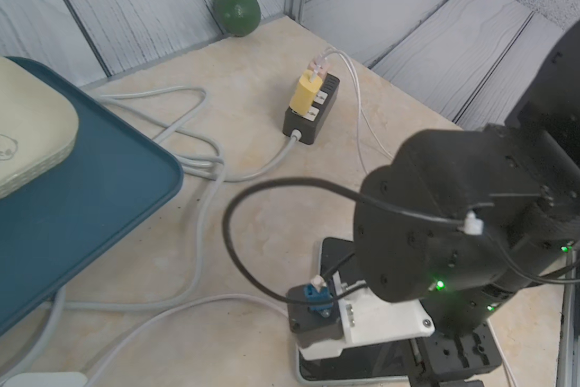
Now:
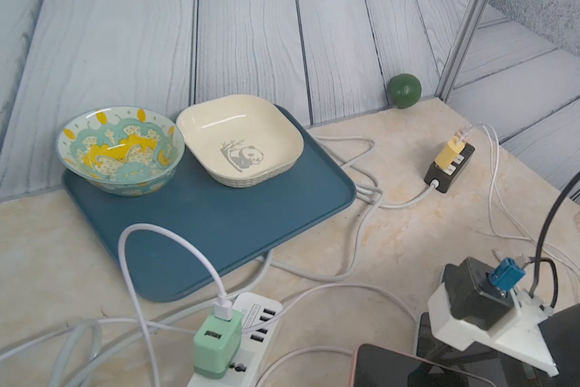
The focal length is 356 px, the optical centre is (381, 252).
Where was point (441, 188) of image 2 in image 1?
[306, 139]
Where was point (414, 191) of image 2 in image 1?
[272, 149]
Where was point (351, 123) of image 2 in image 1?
[168, 67]
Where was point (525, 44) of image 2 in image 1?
out of view
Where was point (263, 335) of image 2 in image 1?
out of view
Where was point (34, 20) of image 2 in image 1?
out of view
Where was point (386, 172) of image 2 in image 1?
[230, 130]
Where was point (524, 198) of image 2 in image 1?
[405, 131]
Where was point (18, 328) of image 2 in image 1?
out of view
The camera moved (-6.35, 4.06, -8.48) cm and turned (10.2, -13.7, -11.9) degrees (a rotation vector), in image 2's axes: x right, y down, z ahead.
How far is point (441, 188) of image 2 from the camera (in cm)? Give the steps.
In image 1: (306, 139)
Lens distortion: small, but non-square pixels can throw off triangulation
Depth by eye ≈ 63.1 cm
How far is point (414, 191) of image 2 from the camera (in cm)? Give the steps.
In image 1: (272, 149)
Lens distortion: small, but non-square pixels can throw off triangulation
Depth by eye ≈ 61.0 cm
